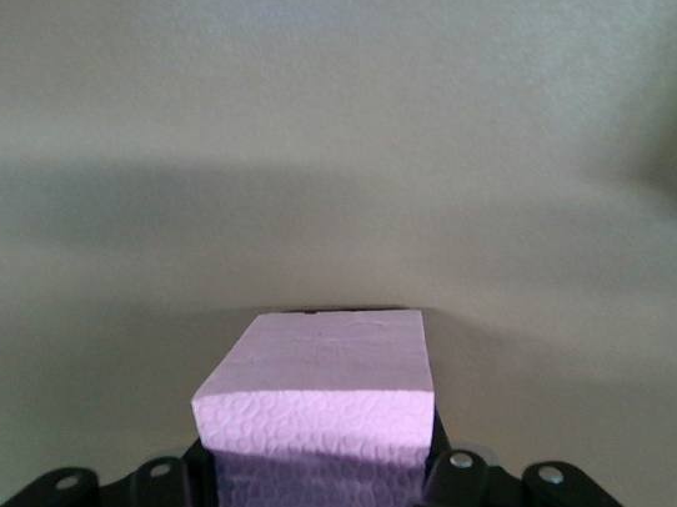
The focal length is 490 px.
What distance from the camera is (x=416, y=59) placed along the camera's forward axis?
6.41 inches

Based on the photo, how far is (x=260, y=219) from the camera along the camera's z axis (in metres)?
0.186

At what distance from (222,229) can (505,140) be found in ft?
0.360

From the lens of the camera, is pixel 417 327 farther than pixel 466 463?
Yes

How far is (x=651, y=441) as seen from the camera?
0.616 feet

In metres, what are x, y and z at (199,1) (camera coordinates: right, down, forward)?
(-0.049, -0.088, 0.167)

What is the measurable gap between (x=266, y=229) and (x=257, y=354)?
0.060 meters

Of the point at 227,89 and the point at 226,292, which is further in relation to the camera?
the point at 226,292

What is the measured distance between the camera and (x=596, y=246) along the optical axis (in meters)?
0.171

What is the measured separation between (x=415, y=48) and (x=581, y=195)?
0.078 meters

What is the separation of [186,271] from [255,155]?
0.181 feet

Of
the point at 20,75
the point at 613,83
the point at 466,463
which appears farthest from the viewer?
the point at 20,75

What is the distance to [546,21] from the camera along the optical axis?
0.505ft

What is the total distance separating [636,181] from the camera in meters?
0.163

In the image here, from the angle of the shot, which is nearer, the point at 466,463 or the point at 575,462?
the point at 466,463

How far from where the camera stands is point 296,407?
116 mm

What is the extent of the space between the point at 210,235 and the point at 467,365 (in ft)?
0.370

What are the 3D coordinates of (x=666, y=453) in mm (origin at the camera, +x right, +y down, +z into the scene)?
(131, 81, 188)

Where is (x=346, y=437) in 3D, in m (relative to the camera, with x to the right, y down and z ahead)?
(0.002, 0.044, 0.116)

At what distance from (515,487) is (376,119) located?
12.1 centimetres

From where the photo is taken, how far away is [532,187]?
0.169 meters

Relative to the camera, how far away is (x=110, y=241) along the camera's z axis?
0.645ft

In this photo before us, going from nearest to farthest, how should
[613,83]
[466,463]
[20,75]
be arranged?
[466,463] < [613,83] < [20,75]
